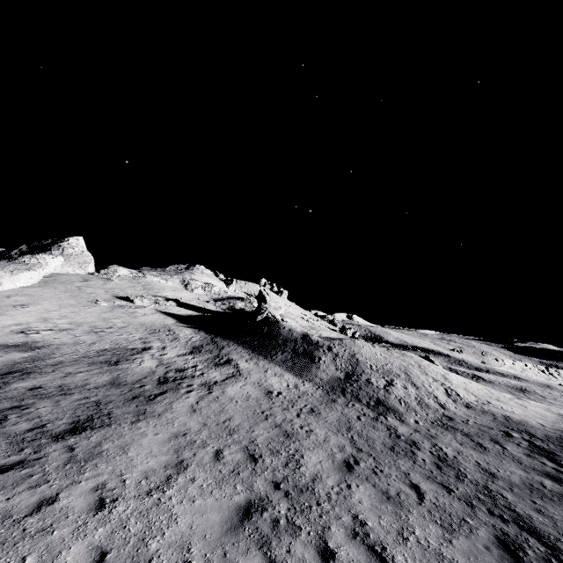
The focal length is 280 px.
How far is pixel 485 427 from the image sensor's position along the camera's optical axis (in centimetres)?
1425

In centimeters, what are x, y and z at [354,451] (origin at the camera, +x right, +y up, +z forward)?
(264, -612, 1012)

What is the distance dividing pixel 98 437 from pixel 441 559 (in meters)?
9.43

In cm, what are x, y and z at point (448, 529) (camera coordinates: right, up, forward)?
(393, -584, 664)

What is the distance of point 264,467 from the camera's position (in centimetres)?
833

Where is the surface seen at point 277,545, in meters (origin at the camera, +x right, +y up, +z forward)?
(-0.08, -5.27, 5.61)

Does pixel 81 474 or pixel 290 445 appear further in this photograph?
pixel 290 445

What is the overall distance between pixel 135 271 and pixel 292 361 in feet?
118

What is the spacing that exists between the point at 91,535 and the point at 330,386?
1423 centimetres

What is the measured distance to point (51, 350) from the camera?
16.4 meters

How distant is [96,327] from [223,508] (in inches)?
812

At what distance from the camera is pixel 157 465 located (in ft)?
25.2

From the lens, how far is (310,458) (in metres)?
9.20

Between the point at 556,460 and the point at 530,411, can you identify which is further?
the point at 530,411

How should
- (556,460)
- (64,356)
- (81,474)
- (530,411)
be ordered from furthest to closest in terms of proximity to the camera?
(530,411)
(64,356)
(556,460)
(81,474)

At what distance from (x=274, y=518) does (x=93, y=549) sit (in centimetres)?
349

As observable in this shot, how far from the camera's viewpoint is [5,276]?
1046 inches

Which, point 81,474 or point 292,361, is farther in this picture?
point 292,361

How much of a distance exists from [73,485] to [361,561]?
6449mm

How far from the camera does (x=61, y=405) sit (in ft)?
35.0

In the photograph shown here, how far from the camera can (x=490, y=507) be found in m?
7.67

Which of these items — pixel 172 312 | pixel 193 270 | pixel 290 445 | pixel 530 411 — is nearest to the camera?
pixel 290 445

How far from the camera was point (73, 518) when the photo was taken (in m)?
5.51
